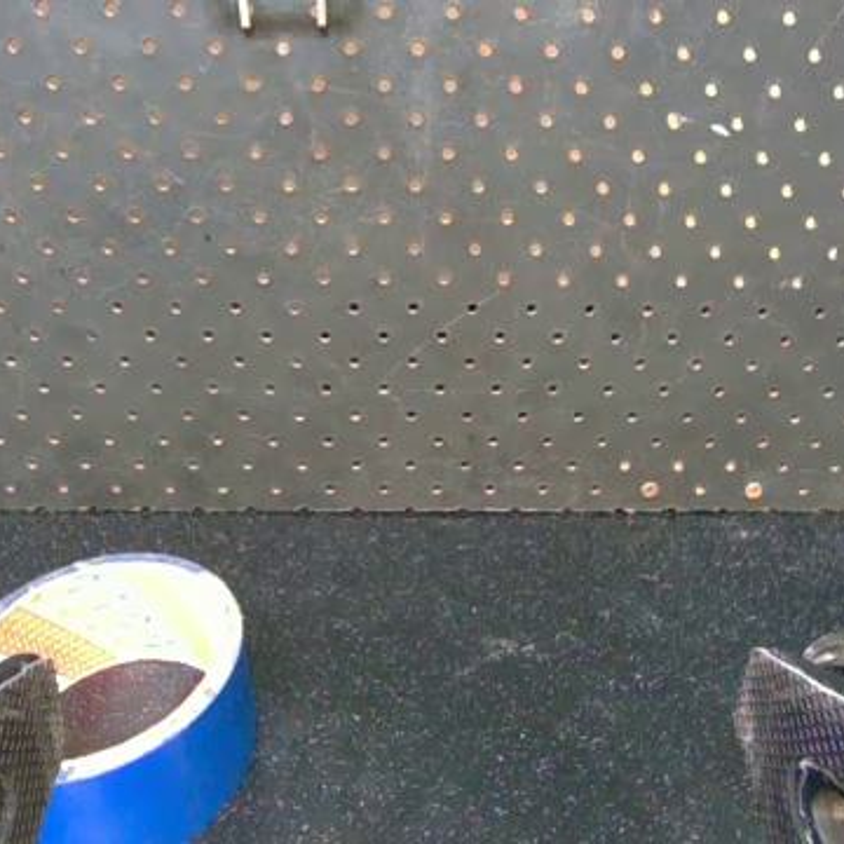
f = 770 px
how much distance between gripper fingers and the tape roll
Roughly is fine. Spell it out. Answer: twenty-one centimetres
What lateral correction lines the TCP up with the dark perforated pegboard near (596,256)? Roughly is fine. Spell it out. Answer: right by eight centimetres
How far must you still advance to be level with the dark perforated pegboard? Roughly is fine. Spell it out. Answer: twenty-five centimetres
